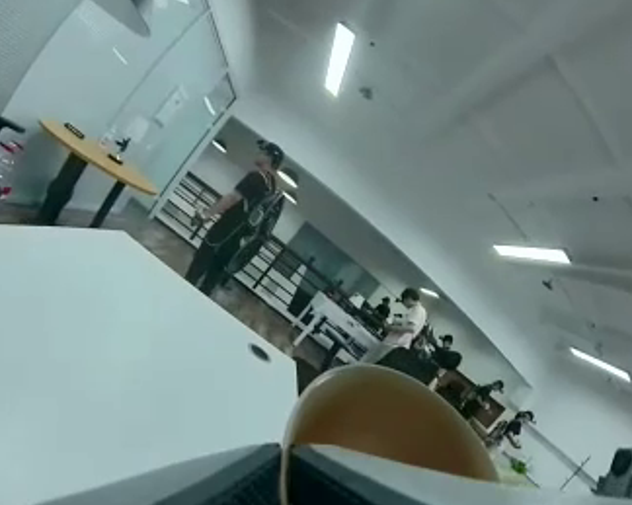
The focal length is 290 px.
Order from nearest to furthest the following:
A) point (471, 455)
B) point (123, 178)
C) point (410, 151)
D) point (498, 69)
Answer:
point (471, 455)
point (123, 178)
point (498, 69)
point (410, 151)

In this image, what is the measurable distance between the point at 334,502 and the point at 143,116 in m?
3.36

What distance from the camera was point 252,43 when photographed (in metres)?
3.39

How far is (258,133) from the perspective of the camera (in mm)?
4294

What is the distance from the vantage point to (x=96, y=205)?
2.64 m

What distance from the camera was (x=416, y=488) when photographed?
0.06m

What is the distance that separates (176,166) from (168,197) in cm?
56.5

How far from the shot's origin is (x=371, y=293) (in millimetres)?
4973

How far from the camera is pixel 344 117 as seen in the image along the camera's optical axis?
13.942 ft

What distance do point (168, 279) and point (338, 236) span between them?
14.306 feet

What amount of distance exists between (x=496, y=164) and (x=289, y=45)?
9.825 feet

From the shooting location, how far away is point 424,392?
14.1 centimetres

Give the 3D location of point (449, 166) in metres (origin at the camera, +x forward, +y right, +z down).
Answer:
(3.938, 1.828, -1.200)

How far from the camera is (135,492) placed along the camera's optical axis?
5.0 centimetres

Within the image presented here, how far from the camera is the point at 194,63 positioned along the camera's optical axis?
2.73 meters

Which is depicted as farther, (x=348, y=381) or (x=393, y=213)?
(x=393, y=213)

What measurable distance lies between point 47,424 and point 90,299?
23.5 centimetres

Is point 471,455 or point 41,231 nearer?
point 471,455

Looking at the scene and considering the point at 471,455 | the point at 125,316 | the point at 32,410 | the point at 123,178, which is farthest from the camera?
the point at 123,178

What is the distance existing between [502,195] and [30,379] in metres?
4.52

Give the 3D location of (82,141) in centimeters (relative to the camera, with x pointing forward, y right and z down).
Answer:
(162.0, -154.1, -81.8)

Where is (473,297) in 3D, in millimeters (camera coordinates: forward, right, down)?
(4541, 2562, 667)

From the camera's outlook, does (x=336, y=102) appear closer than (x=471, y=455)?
No
